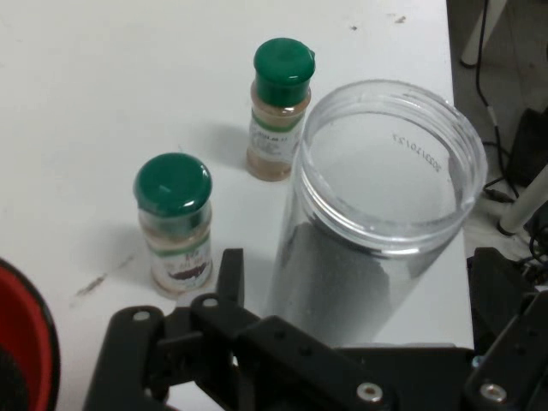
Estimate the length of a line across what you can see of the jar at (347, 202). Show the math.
Actual size ≈ 5.9 cm
Opposite edges: (291, 175), (444, 250)
Size in the image = √((444 − 291)² + (250 − 175)²) = 170 px
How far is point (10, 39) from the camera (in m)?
0.426
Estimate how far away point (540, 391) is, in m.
0.101
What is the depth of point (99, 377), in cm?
10.5
